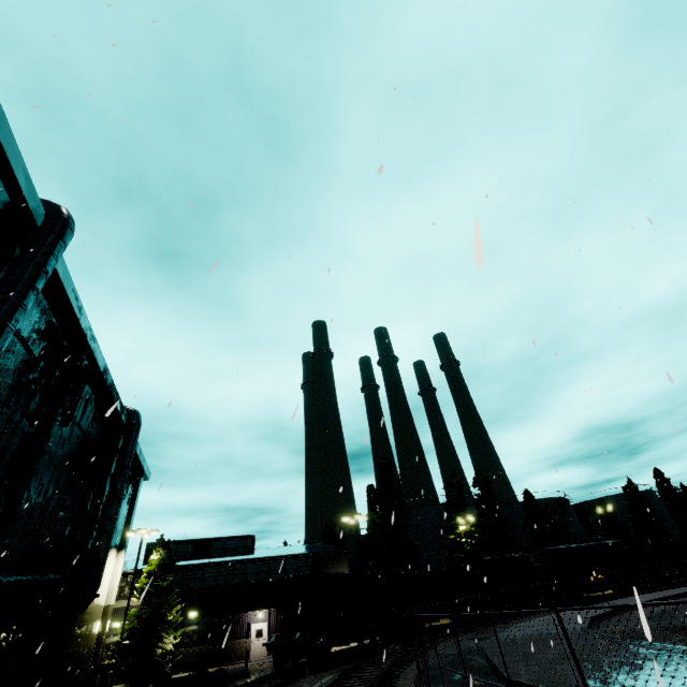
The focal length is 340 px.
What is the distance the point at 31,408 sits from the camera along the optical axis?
49.8ft

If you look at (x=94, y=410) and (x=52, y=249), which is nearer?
(x=52, y=249)

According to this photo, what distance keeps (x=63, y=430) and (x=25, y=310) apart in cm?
1049

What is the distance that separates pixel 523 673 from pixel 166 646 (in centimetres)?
2807

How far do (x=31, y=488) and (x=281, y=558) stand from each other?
27.0 m

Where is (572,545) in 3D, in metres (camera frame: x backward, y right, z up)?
(-37.06, 24.73, -21.83)

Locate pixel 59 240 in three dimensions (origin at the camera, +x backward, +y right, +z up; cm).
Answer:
(-1259, -1041, 376)

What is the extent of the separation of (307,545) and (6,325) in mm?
44430

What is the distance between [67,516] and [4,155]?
18.6 m

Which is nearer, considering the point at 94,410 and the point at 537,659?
the point at 537,659

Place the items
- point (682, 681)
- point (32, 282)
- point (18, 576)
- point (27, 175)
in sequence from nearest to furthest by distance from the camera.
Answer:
point (682, 681), point (32, 282), point (27, 175), point (18, 576)

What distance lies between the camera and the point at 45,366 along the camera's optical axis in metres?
15.8

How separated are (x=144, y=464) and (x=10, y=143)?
28483 mm

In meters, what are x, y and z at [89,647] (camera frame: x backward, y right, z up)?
(-24.75, -18.29, -21.93)

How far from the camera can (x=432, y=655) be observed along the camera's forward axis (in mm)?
18203

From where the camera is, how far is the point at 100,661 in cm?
2578

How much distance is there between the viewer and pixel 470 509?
53062 mm

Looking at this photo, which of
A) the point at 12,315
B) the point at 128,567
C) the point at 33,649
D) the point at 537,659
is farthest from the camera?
the point at 128,567

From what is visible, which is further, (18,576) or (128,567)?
(128,567)

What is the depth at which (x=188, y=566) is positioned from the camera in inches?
1292

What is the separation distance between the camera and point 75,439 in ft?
65.6

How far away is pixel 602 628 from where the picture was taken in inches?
795

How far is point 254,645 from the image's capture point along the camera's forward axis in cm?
3225
